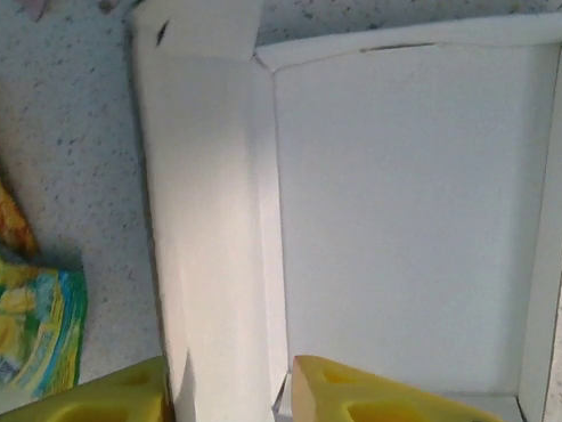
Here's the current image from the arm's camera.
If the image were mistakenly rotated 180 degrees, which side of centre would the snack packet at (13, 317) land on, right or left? right
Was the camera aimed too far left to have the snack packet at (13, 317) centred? no
